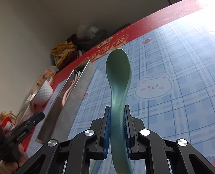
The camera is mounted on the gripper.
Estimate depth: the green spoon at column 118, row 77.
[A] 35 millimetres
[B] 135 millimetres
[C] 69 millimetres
B
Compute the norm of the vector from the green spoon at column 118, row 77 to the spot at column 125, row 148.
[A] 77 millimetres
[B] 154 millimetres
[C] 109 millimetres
A
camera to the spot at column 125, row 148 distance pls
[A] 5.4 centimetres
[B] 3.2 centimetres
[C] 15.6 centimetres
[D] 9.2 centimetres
D
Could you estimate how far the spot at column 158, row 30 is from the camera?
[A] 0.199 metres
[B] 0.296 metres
B
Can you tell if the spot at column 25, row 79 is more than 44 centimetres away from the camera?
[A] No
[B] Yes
B
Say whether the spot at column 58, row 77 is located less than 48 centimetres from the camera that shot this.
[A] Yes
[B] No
B
